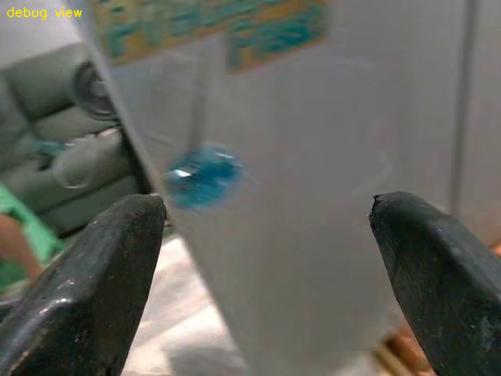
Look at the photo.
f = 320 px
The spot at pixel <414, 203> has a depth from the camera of 82 millimeters.
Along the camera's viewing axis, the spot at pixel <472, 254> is 62 millimeters out.
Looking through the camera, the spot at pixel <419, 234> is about 74 millimeters away.
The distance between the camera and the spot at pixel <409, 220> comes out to 79 millimeters.
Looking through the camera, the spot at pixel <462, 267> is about 62 millimeters away.
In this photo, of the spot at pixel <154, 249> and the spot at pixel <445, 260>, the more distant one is the spot at pixel <154, 249>.
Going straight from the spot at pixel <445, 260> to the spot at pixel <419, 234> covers 10 millimeters.
